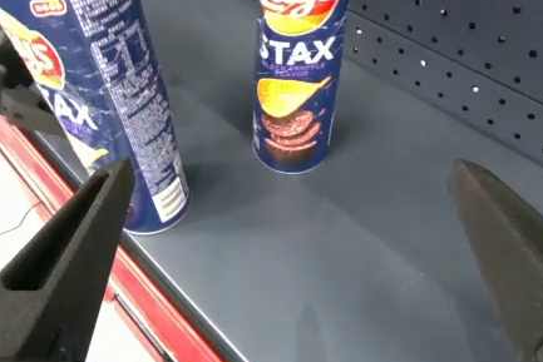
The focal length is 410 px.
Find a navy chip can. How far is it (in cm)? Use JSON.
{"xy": [63, 3], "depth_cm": 14.9}
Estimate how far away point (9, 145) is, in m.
0.387
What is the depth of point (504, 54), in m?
0.311
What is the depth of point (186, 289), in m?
0.276
